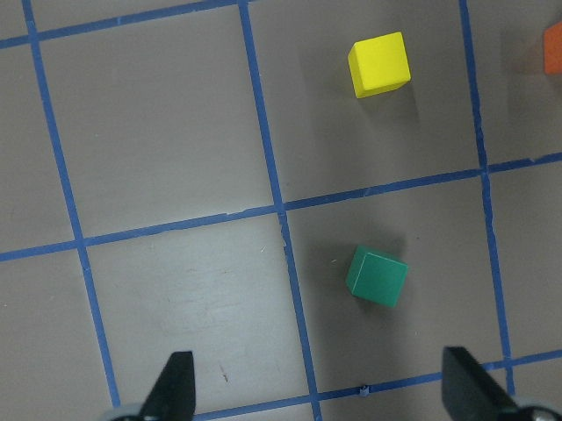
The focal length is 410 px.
The yellow cube at x=379, y=67 has a depth from the camera of 0.415 metres.
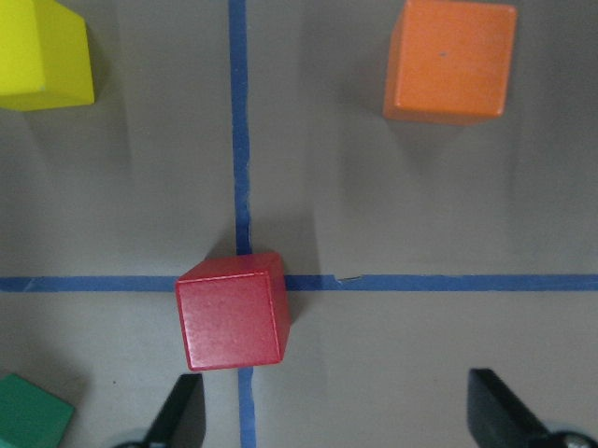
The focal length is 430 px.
The red block has a depth from the camera of 0.216 metres.
